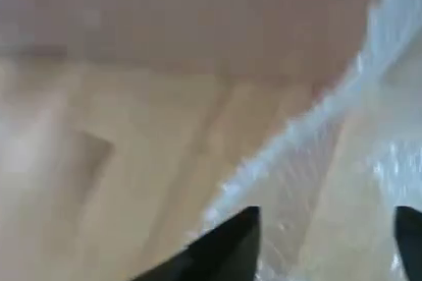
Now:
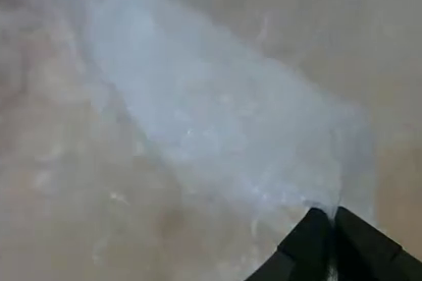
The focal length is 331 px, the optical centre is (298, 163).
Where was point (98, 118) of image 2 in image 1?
[382, 202]
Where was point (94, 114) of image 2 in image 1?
[379, 198]
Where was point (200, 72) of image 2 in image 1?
out of view
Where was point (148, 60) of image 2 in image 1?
out of view
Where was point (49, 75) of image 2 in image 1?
[344, 155]
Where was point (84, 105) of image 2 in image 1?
[371, 187]
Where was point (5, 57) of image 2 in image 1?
[312, 134]
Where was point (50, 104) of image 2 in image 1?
[343, 182]
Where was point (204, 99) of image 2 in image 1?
out of view
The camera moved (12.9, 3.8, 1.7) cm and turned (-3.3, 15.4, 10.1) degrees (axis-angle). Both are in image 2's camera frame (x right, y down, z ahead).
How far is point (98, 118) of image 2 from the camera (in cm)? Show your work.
In image 1: (382, 202)
Lens distortion: small
Corrected for the turn = (382, 202) rotated by (3.3, -15.4, -10.1) degrees = (295, 175)
Parallax in x = 295 - 98 = 197 px
Pixels from centre = 295 - 298 = -3 px
Depth = (focal length · move right - pixels from centre · move ahead) / parallax = (331 · 12.9 - (-3) · 1.7) / 197 = (4269.9 - (-5.1)) / 197 = 4275 / 197 = 21.7 cm
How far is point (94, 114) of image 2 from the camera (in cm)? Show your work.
In image 1: (379, 198)
Lens distortion: small
Corrected for the turn = (379, 198) rotated by (3.3, -15.4, -10.1) degrees = (292, 172)
Parallax in x = 292 - 94 = 198 px
Pixels from centre = 292 - 298 = -6 px
Depth = (focal length · move right - pixels from centre · move ahead) / parallax = (331 · 12.9 - (-6) · 1.7) / 198 = (4269.9 - (-10.2)) / 198 = 4280.1 / 198 = 21.6 cm
